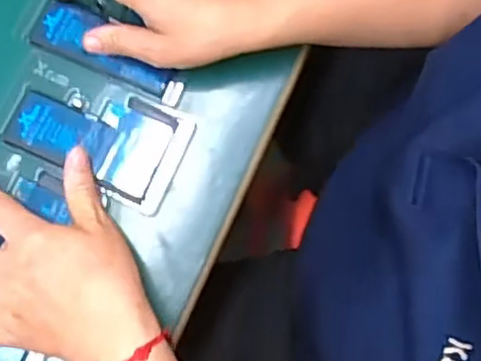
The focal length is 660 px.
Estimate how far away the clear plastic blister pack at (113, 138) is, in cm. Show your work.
Edge pixels: (19, 95), (176, 173)
Real size ≈ 12.0 cm
Size in the image = √((176 - 19)² + (173 - 95)²) = 175 px
Depth = focal length × real size / size in the image = 660 × 12.0 / 175 = 45.3 cm
